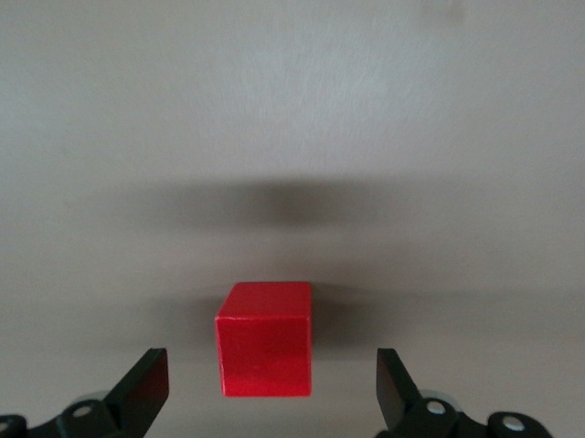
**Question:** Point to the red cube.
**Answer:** <263, 339>

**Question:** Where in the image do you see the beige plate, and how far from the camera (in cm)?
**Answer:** I can't answer that: there isn't a beige plate in the photo.

